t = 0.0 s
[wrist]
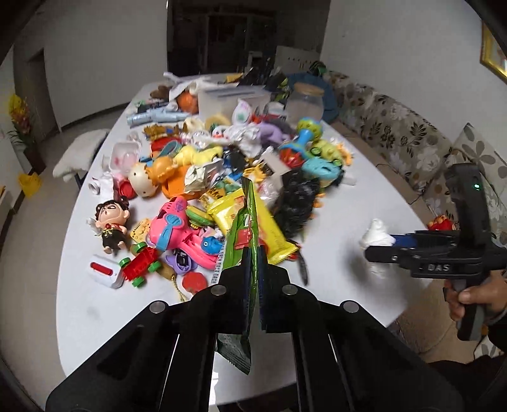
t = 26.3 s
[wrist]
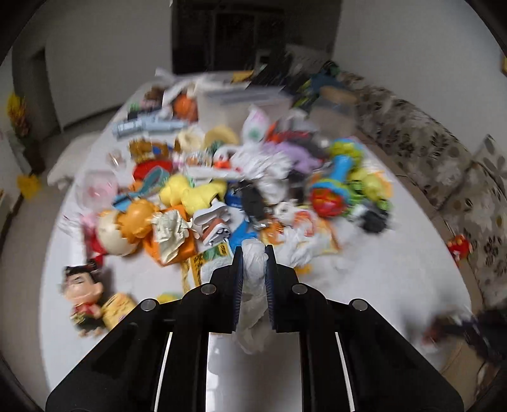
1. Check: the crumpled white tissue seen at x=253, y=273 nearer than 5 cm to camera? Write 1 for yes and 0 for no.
0
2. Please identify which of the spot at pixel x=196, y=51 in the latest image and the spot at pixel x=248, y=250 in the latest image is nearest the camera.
spot at pixel x=248, y=250 in the latest image
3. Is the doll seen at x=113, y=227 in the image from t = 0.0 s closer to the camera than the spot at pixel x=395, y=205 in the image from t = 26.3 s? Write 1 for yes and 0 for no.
1
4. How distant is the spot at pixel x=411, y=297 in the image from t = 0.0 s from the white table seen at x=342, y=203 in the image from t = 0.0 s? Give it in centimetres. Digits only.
24.1
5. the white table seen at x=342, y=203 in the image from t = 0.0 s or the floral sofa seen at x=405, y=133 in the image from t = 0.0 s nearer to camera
white table
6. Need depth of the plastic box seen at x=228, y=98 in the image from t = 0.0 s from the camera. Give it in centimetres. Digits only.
44.5
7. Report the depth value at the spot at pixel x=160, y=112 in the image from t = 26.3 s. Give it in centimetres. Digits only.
45.5
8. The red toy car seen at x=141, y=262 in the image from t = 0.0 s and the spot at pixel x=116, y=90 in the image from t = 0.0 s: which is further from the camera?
spot at pixel x=116, y=90 in the image from t = 0.0 s
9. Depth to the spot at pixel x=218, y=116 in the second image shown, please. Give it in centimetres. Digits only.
34.8
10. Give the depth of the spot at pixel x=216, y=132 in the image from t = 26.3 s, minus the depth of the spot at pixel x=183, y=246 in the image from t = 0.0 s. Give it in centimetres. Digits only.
10.1
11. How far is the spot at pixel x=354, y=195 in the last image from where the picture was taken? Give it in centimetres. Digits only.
28.2
